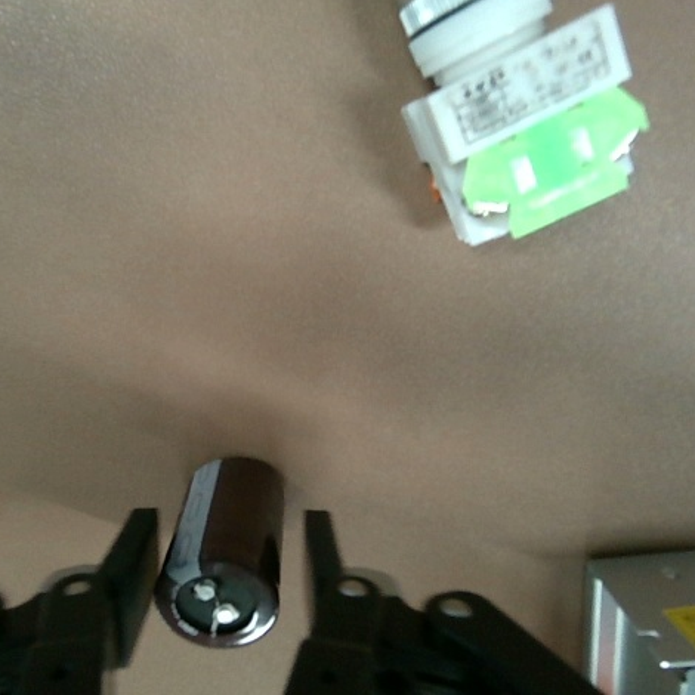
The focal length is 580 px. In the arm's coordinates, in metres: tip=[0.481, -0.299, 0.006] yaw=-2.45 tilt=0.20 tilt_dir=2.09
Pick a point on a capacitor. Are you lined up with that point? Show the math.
Capacitor: at (219, 580)
Where the gripper would land: (228, 563)
Error right in the image ~ 0.001 m
Error up in the image ~ 0.022 m (measured parallel to the ground, though from here the point appears below the landing spot)
Image right, in the arm's axes = (cos(yaw), sin(yaw)) = (cos(-2.45), sin(-2.45)) = (-0.770, -0.638)
Image up, in the arm's axes = (-sin(yaw), cos(yaw)) = (0.638, -0.770)
Move = error right * image right + error up * image up = 0.001 * (-0.770, -0.638) + 0.022 * (0.638, -0.770) = (0.013, -0.018) m
Target = tip + move = (0.481, -0.299) + (0.013, -0.018) = (0.494, -0.317) m
Distance to move = sqrt(0.013**2 + (-0.018)**2) = 0.022 m
Lined up (within 0.02 m)? 0.022 >= 0.02, so no
